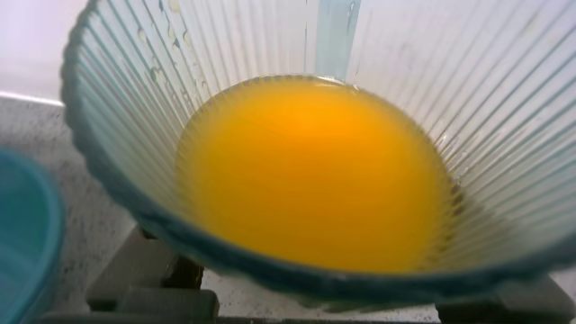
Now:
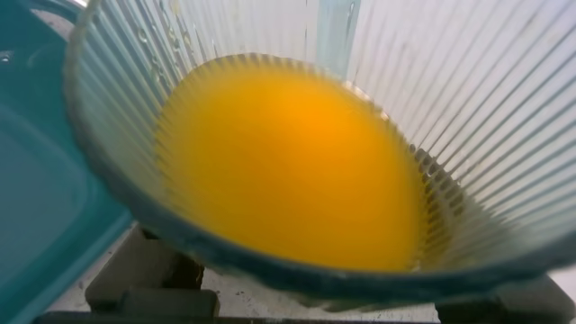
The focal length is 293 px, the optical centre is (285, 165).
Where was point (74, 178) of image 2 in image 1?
[29, 264]
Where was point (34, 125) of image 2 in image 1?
out of view
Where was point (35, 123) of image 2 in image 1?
out of view
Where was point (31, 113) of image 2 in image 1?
out of view
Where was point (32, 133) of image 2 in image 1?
out of view
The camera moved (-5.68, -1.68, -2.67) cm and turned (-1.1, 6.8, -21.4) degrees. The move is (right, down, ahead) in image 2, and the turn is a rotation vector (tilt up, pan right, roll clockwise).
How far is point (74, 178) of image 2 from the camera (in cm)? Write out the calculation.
Same point in image 1: (29, 264)
Lens distortion: small
With the camera's turn undone = (29, 264) rotated by (1.1, -6.8, 21.4) degrees = (-59, 151)
Disparity in x = -59 - 74 = -133 px
Pixels from centre = -59 - 285 = -344 px
Depth = (focal length * move right - pixels from centre * move ahead) / disparity = (293 * (-5.68) - (-344) * (-2.67)) / (-133) = (-1664.24 - 918.48) / (-133) = -2582.72 / (-133) = 19.4 cm
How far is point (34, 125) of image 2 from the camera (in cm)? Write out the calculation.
Same point in image 1: out of view, so can't triangulate
Depth: about 19.0 cm
